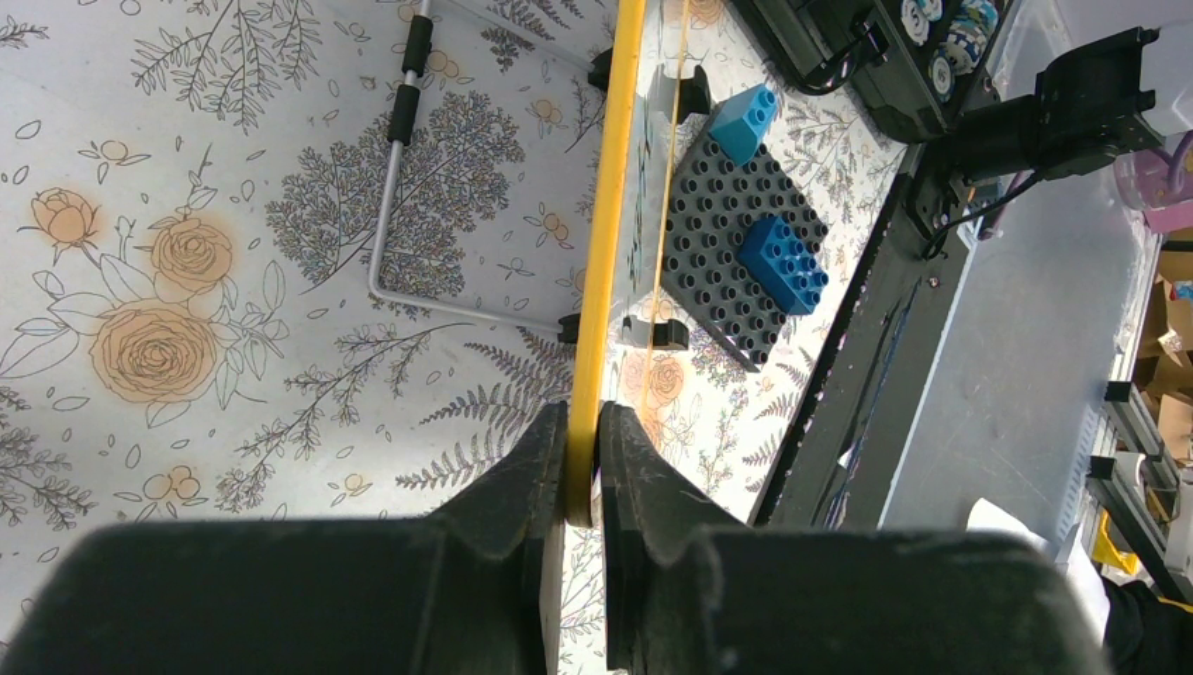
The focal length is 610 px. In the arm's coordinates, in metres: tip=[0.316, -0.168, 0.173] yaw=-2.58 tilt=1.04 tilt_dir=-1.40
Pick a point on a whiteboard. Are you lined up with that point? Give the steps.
Whiteboard: pixel (597, 253)
Going straight down, the gripper lands at: (409, 399)
Offset right in the picture ≈ -0.012 m (as if seen from straight overhead; perspective puts the point's pixel right of the landing spot)
Offset up in the picture ≈ 0.036 m
Picture right, in the arm's axes = (cos(yaw), sin(yaw)) = (cos(-2.58), sin(-2.58)) = (-0.846, -0.533)
Picture up, in the arm's axes = (-sin(yaw), cos(yaw)) = (0.533, -0.846)
Move = offset right × picture right + offset up × picture up = -0.012 × (-0.846, -0.533) + 0.036 × (0.533, -0.846) = (0.029, -0.024) m
New position = tip + move = (0.316, -0.168) + (0.029, -0.024) = (0.345, -0.192) m
Distance to move = √(0.029² + (-0.024)²) = 0.038 m
Lined up (within 0.02 m)? 0.038 ≥ 0.02, so no
